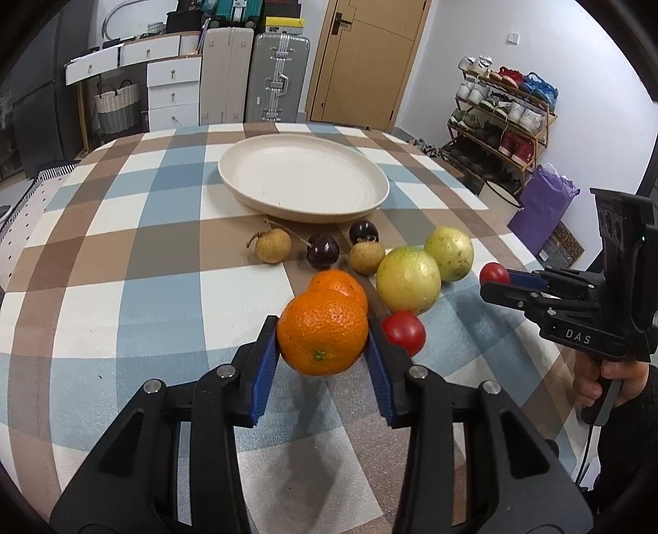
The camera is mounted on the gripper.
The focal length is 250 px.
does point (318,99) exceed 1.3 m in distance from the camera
Yes
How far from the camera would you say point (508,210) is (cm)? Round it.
106 cm
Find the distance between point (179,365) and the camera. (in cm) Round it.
13 cm
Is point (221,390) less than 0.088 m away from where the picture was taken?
Yes
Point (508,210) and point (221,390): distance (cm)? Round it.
146 cm
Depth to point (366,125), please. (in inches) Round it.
112 in
